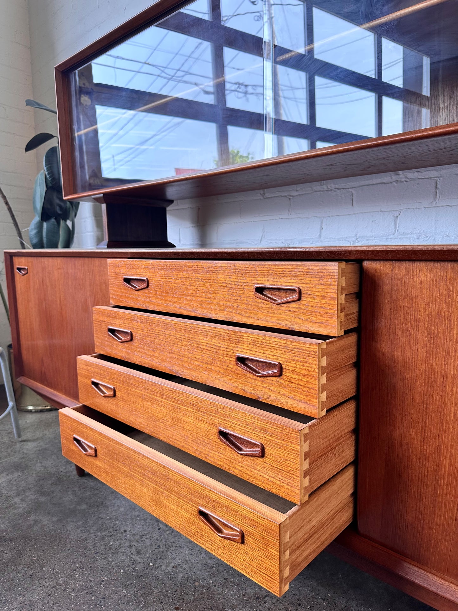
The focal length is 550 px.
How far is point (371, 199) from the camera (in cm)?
162.0
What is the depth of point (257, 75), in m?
1.506
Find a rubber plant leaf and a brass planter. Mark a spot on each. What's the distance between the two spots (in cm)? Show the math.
Rubber plant leaf: at (40, 197), depth: about 233.6 cm
Brass planter: at (26, 392), depth: about 249.8 cm
Gap across the image: about 85.8 cm
Depth gap = 249.8 - 233.6 = 16.2 cm
Total distance = sqrt(gap across the image^2 + depth gap^2) = sqrt(85.8^2 + 16.2^2) = 87.3 cm
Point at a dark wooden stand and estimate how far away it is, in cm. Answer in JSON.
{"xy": [133, 222], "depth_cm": 199.3}
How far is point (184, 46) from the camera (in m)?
1.667
